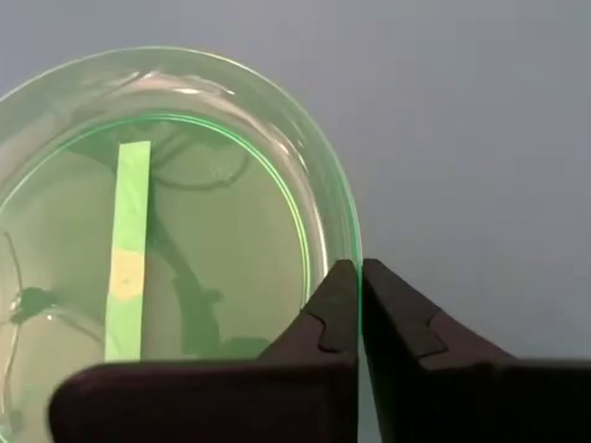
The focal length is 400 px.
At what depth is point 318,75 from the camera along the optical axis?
0.512 ft

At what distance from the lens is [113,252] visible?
5.79 inches

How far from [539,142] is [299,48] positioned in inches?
3.83

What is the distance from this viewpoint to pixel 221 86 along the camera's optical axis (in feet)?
0.50

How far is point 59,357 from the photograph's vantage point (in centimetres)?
13.9

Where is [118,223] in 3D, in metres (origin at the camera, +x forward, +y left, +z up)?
(0.150, 0.065, -0.001)

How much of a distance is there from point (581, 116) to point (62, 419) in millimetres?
167

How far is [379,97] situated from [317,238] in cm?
5.9

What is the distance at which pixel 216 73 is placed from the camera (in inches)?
6.08

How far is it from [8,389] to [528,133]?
7.89 inches

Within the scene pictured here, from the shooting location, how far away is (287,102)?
0.15 m

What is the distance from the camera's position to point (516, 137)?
13.7cm

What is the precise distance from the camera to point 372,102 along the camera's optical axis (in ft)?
0.49

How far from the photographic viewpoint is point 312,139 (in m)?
0.14

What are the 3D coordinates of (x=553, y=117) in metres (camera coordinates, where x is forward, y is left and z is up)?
(0.137, -0.092, 0.037)

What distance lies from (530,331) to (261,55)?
139mm

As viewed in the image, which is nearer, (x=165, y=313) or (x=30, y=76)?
(x=165, y=313)

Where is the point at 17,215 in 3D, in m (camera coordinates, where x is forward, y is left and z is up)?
(0.156, 0.105, 0.002)

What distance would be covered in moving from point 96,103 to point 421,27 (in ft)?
0.43

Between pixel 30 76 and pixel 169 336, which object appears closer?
pixel 169 336

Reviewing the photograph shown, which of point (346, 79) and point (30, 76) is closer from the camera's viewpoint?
point (346, 79)
